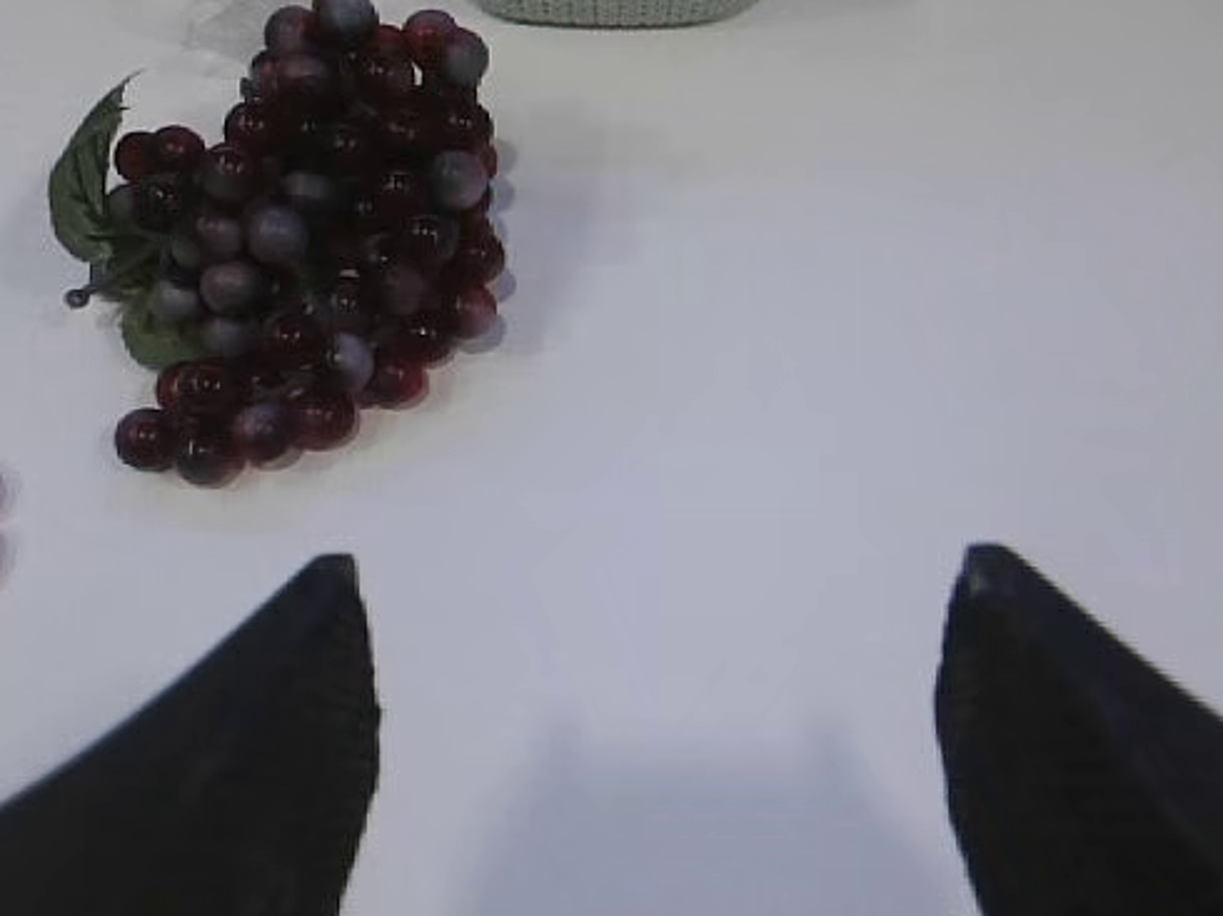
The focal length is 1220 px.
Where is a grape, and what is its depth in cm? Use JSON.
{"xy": [146, 435], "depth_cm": 36.8}
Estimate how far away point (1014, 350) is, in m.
0.41
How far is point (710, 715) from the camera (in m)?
0.34
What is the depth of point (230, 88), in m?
0.48
